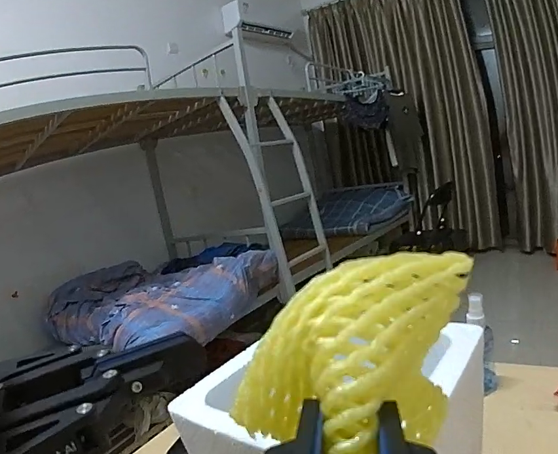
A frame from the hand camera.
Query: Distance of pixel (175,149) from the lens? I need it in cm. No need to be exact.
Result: 285 centimeters
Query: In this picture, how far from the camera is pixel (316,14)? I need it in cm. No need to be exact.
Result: 396 centimeters
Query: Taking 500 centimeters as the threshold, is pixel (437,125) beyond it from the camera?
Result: no
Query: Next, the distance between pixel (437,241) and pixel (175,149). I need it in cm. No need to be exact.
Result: 210 centimeters
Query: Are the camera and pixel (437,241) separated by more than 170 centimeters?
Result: yes
